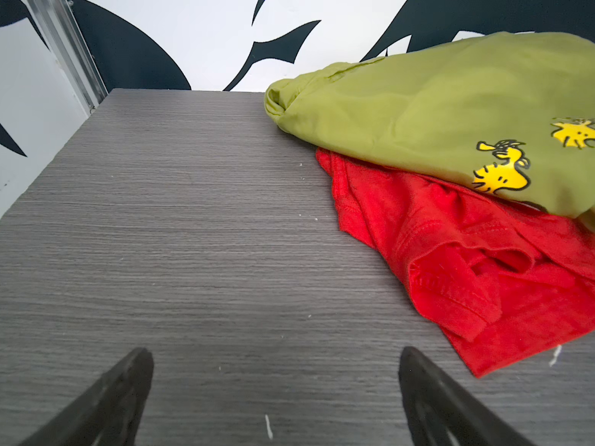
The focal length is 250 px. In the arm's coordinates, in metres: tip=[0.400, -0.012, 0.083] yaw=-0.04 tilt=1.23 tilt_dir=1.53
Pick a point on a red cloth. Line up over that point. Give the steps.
Red cloth: at (504, 271)
Going straight down, the gripper lands at: (269, 405)
Gap right in the image ≈ 0.173 m
Gap up in the image ≈ 0.073 m
Image right, in the arm's axes = (cos(yaw), sin(yaw)) = (cos(-0.04), sin(-0.04)) = (0.999, -0.040)
Image up, in the arm's axes = (-sin(yaw), cos(yaw)) = (0.040, 0.999)
Move = gap right × image right + gap up × image up = 0.173 × (0.999, -0.040) + 0.073 × (0.040, 0.999) = (0.176, 0.066) m
New position = tip + move = (0.400, -0.012) + (0.176, 0.066) = (0.576, 0.054) m
Distance to move = √(0.176² + 0.066²) = 0.188 m
Lined up before moving (within 0.02 m)? 0.188 ≥ 0.02, so no
